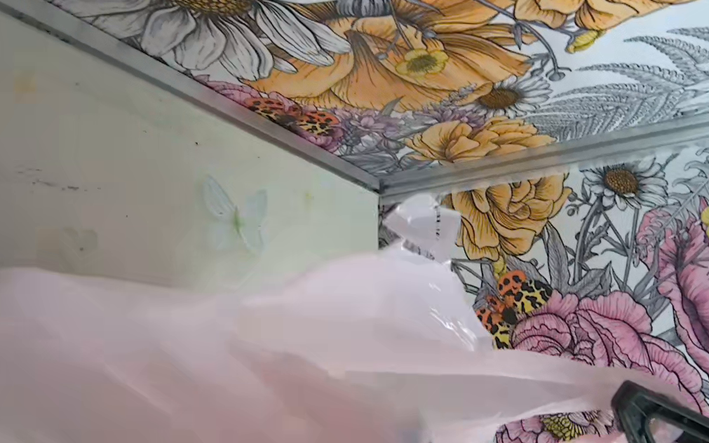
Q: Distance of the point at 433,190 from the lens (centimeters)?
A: Approx. 90.9cm.
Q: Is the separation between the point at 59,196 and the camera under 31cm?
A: No.
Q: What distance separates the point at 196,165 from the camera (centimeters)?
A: Approx. 57.5cm.
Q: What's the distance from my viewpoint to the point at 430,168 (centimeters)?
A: Approx. 88.5cm.
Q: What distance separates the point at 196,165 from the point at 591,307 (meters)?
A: Approx. 0.607m.
